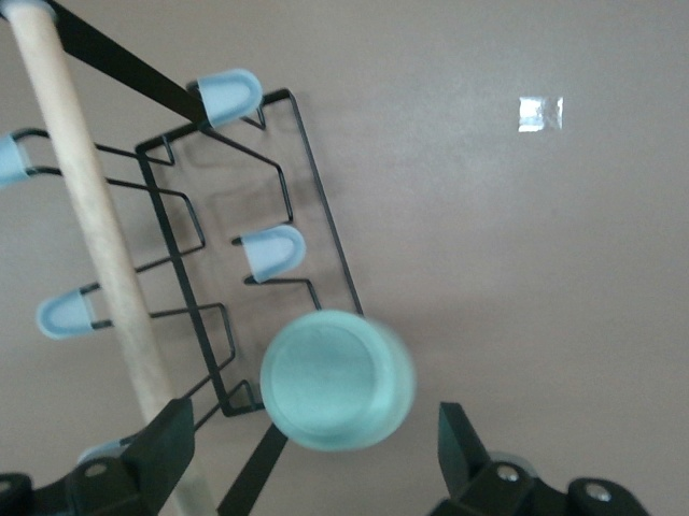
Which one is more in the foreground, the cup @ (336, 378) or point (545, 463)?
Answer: cup @ (336, 378)
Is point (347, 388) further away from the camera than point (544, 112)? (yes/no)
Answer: No.
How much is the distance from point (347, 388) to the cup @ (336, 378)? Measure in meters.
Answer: 0.008
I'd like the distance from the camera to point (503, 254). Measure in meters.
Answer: 0.311
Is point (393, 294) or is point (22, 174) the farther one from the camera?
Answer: point (393, 294)
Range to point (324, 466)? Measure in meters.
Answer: 0.341
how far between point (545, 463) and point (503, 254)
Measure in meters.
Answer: 0.167
